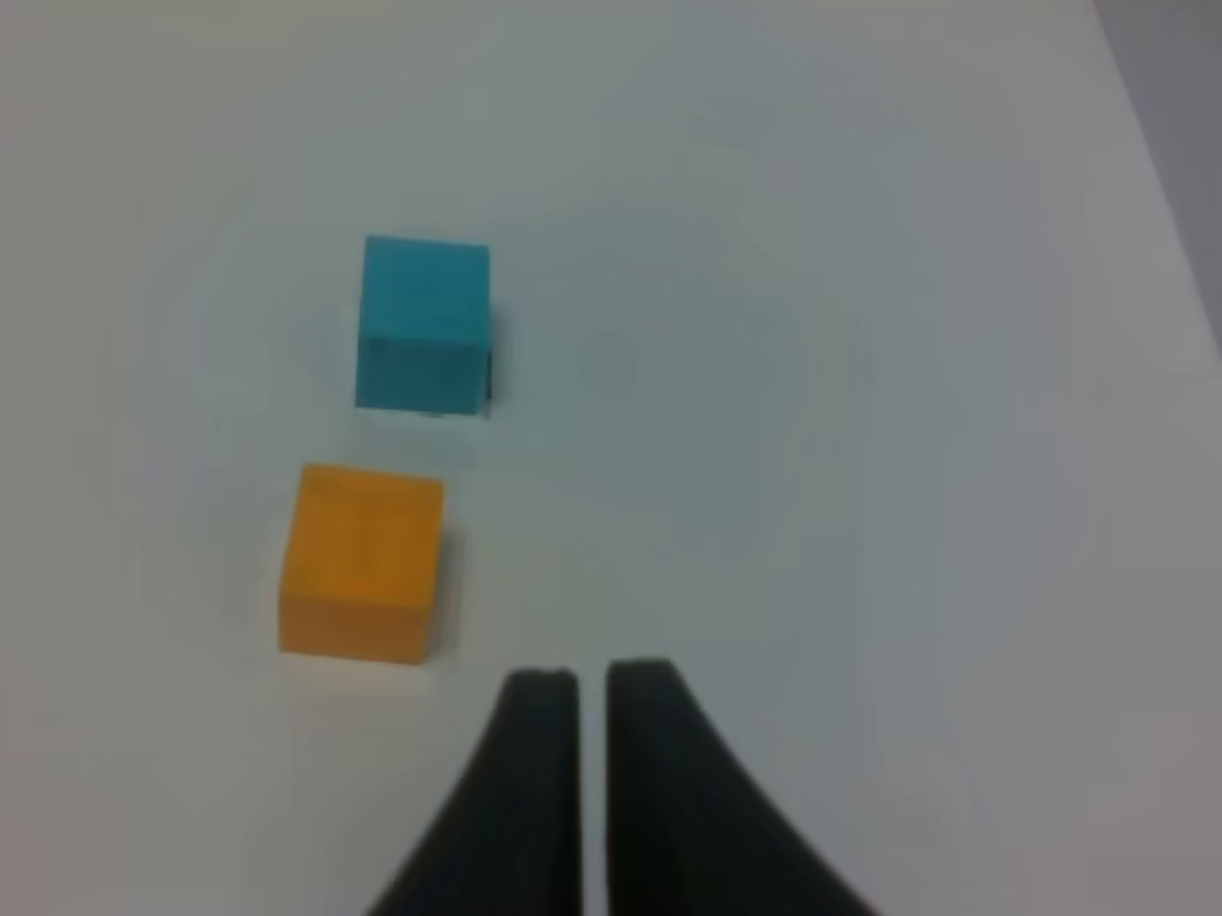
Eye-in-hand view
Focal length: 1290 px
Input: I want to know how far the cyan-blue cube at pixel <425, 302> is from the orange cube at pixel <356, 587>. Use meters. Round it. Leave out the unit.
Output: 0.10
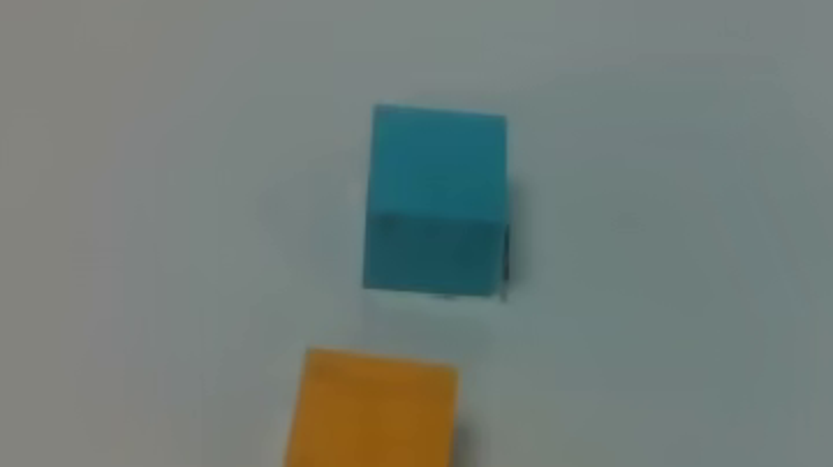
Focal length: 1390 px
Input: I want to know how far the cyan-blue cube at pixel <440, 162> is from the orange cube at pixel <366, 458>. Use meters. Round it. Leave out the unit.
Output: 0.10
